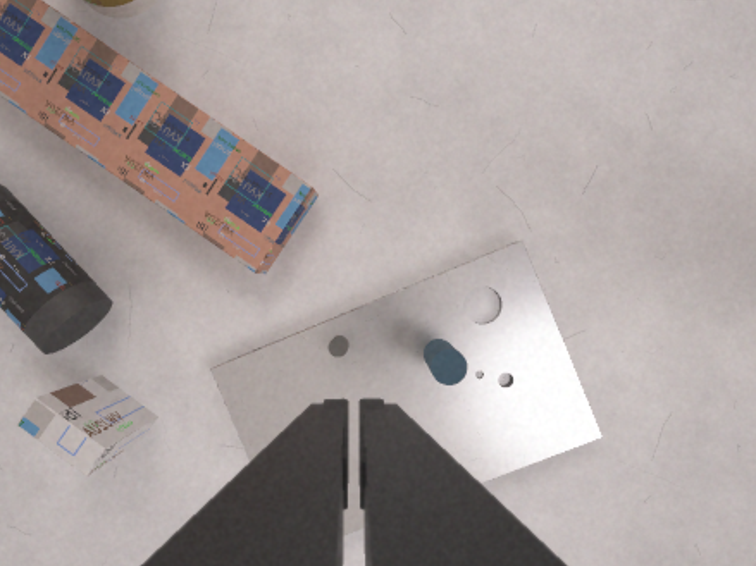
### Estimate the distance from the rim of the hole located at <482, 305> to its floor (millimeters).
7 mm

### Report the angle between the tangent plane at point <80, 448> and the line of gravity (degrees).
90°

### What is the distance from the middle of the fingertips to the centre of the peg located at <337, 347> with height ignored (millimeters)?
22 mm

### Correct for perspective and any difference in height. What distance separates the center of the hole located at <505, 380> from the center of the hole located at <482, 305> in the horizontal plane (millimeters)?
47 mm

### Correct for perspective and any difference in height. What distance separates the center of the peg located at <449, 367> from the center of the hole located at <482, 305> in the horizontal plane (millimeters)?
39 mm

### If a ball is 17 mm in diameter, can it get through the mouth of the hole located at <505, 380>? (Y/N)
N

